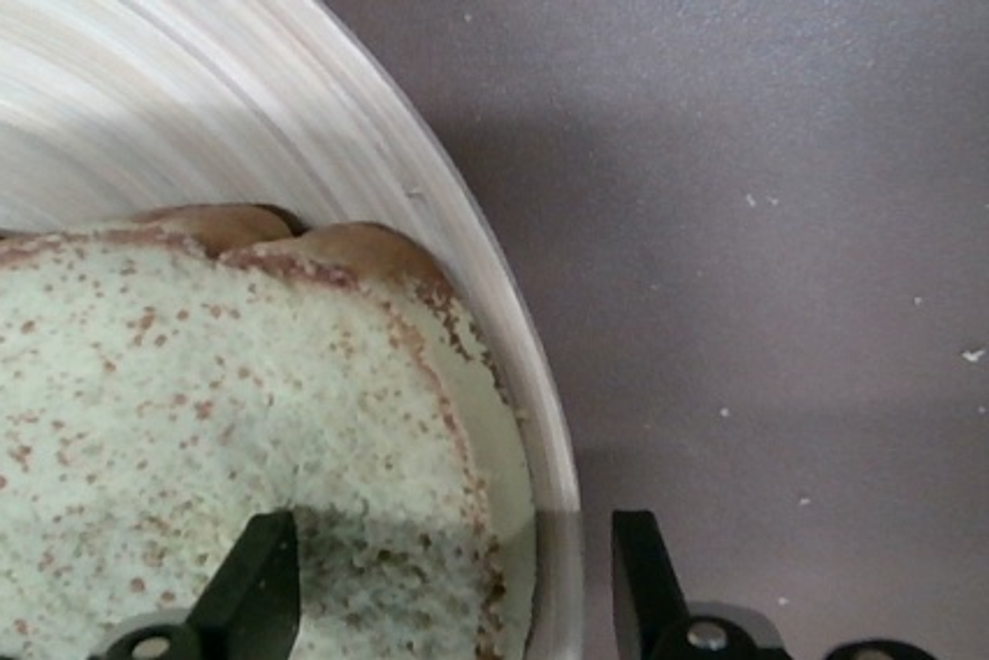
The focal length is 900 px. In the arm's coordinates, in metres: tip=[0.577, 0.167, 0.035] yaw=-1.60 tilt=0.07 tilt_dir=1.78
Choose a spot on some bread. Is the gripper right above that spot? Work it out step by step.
Bread: pixel (54, 419)
Spot straight below the gripper: (452, 554)
Error right in the image ≈ -0.072 m
Error up in the image ≈ 0.026 m
Image right, in the arm's axes = (cos(yaw), sin(yaw)) = (cos(-1.60), sin(-1.60)) = (-0.029, -1.000)
Image up, in the arm's axes = (-sin(yaw), cos(yaw)) = (1.000, -0.029)
Move = error right × image right + error up × image up = -0.072 × (-0.029, -1.000) + 0.026 × (1.000, -0.029) = (0.028, 0.071) m
Goal = tip + move = (0.577, 0.167) + (0.028, 0.071) = (0.605, 0.238) m
Distance to move = √(0.028² + 0.071²) = 0.076 m
Lined up (within 0.02 m)? 0.076 ≥ 0.02, so no
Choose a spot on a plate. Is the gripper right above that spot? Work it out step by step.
Plate: pixel (24, 38)
Spot straight below the gripper: (452, 554)
Error right in the image ≈ -0.079 m
Error up in the image ≈ 0.095 m
Image right, in the arm's axes = (cos(yaw), sin(yaw)) = (cos(-1.60), sin(-1.60)) = (-0.029, -1.000)
Image up, in the arm's axes = (-sin(yaw), cos(yaw)) = (1.000, -0.029)
Move = error right × image right + error up × image up = -0.079 × (-0.029, -1.000) + 0.095 × (1.000, -0.029) = (0.097, 0.076) m
Goal = tip + move = (0.577, 0.167) + (0.097, 0.076) = (0.674, 0.243) m
Distance to move = √(0.097² + 0.076²) = 0.123 m
Lined up (within 0.02 m)? 0.123 ≥ 0.02, so no
